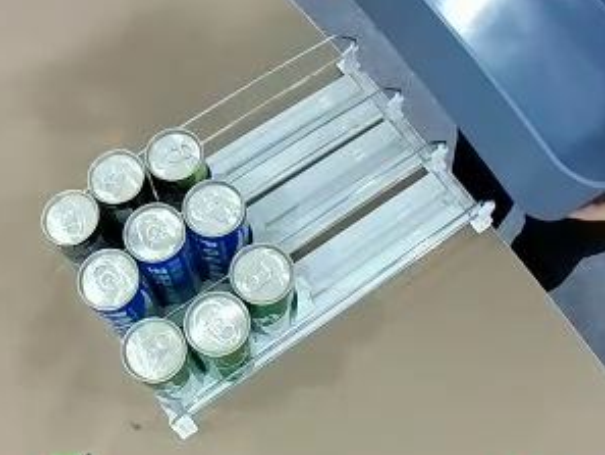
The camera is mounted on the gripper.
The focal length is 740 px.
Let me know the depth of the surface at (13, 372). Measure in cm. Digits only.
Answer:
68.4
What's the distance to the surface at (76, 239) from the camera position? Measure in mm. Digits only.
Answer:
600
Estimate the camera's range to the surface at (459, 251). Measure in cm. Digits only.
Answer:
73.6
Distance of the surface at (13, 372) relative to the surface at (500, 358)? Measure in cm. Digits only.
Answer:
48.6
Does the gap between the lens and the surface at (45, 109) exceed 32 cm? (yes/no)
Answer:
yes
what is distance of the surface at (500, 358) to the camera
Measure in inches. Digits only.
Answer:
27.5
